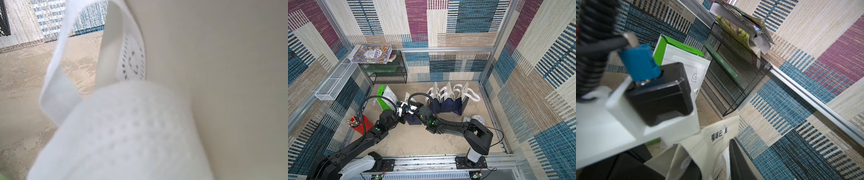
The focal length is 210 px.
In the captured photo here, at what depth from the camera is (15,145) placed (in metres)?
0.33

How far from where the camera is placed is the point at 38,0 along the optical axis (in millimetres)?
480

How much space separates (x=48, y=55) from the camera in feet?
1.54

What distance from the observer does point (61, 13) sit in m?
0.51

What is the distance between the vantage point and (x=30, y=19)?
1.622ft

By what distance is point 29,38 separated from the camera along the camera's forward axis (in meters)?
0.51

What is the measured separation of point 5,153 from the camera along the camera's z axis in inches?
12.64

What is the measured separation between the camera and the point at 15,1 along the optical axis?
466 millimetres

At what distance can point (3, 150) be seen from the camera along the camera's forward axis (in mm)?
323
